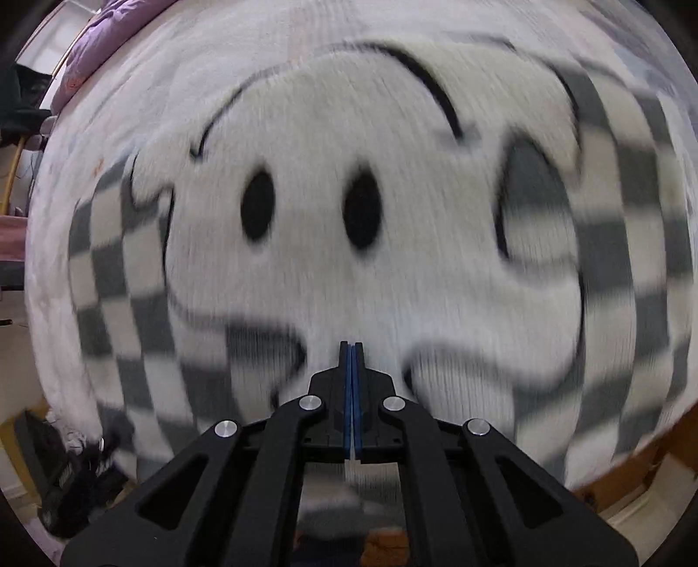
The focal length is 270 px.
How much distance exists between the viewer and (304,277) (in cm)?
14.7

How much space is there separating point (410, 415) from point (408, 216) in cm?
9.6

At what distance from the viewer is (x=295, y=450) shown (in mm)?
60

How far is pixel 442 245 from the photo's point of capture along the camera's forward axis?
0.129m

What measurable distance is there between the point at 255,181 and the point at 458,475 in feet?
0.570

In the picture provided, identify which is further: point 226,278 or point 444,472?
point 226,278

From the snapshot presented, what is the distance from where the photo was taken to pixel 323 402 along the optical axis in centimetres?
8.0

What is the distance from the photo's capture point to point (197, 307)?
0.542 ft

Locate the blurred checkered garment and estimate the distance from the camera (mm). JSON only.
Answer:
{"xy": [349, 271], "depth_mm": 141}

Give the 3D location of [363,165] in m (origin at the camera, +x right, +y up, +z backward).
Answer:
(0.011, 0.067, -0.134)

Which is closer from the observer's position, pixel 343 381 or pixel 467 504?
pixel 467 504

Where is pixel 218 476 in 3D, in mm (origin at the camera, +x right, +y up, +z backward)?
(-31, -45, -50)

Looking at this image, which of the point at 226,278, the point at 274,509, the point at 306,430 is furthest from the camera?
the point at 226,278

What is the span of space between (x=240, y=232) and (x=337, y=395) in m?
0.115

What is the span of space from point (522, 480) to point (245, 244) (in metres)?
0.171

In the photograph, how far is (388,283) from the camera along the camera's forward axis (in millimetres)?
137

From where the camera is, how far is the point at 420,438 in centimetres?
6.3

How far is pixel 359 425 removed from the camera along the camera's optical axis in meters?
0.074
